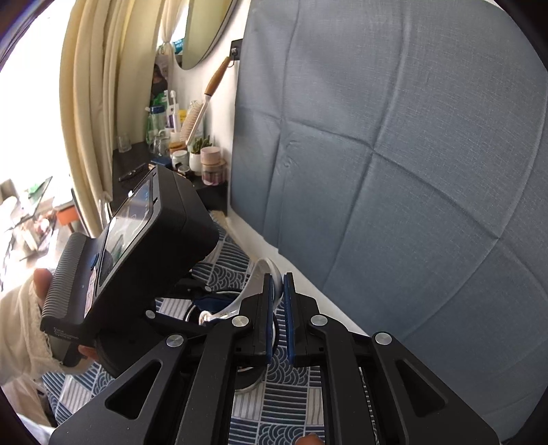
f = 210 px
Q1. The spot at (x=296, y=342) and the spot at (x=401, y=105): which one is nearer to the camera?
A1. The spot at (x=296, y=342).

Q2. What depth would a depth sensor at the camera report for the spot at (x=339, y=141)?
A2. Roughly 0.284 metres from the viewpoint.

Q3. Quick one: depth of the spot at (x=315, y=124)?
A3. The camera is 0.306 metres from the spot at (x=315, y=124).

Q4. I'd like to know the distance between the spot at (x=362, y=284) and the spot at (x=293, y=223).
A4. Around 0.187 metres.

